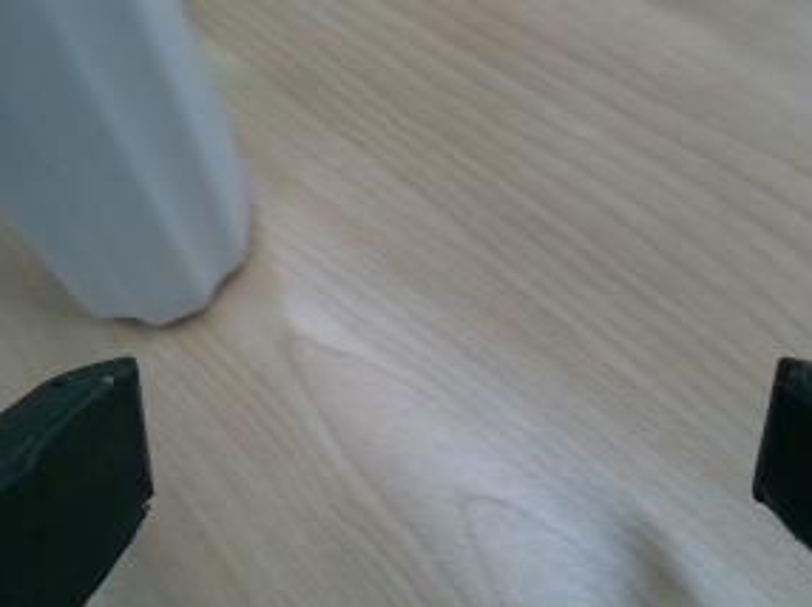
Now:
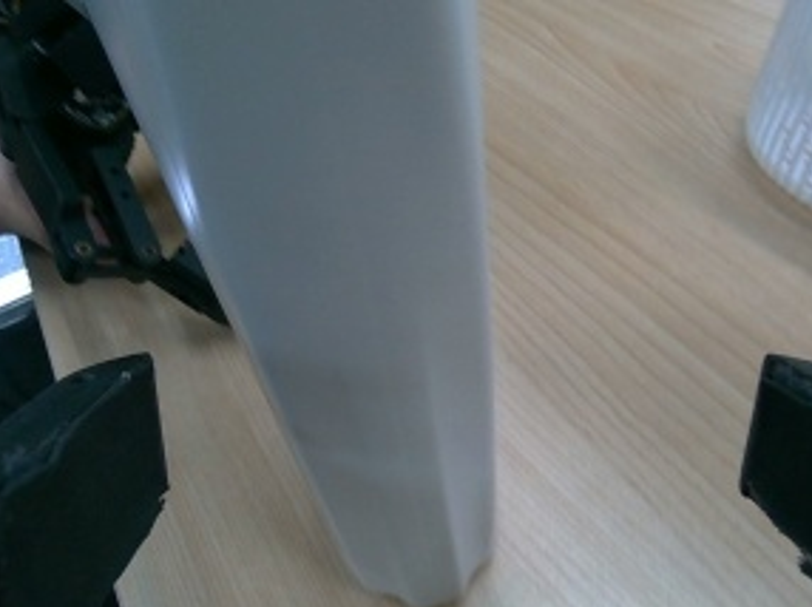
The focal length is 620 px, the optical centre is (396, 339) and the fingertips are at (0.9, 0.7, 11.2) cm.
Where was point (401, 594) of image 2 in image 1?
[135, 314]
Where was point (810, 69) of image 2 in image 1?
out of view
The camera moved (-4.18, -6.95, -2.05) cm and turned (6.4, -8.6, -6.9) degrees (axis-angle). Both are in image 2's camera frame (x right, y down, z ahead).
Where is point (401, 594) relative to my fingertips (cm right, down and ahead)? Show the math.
Same point in image 1: (135, 314)
Lens distortion: small
Without the rotation = (135, 314) rotated by (-6.4, 8.6, 6.9) degrees = (239, 359)
Parallax in y = 359 - 594 = -235 px
Pixels from centre = 359 - 339 = 20 px
Depth = (focal length × move down - pixels from centre × move ahead) / parallax = (620 × (-6.95) - 20 × (-2.05)) / (-235) = (-4309 - (-41)) / (-235) = -4268 / (-235) = 18.2 cm
Right of the camera = (x - centre x) × depth / focal length = (401 - 396) × 18.2 / 620 = 0.1 cm
Down from the camera = (y - centre y) × depth / focal length = (594 - 339) × 18.2 / 620 = 7.5 cm
From the fingertips = (right, down, depth) - fingertips = (0.1, 7.5, 18.2) - (0.9, 0.7, 11.2) = (-0.8, 6.8, 7.0) cm
Is that point where the fingertips would close? no
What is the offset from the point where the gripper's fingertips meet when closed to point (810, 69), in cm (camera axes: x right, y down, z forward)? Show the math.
Same point in image 1: out of view, so can't triangulate
Depth ≈ 23.2 cm
Right of the camera ≈ 15.7 cm
Down from the camera ≈ -10.3 cm
From the fingertips = (right, down, depth) - fingertips = (15.7, -10.3, 23.2) - (0.9, 0.7, 11.2) = (14.8, -11.0, 12.0) cm
Is that point where the fingertips would close? no
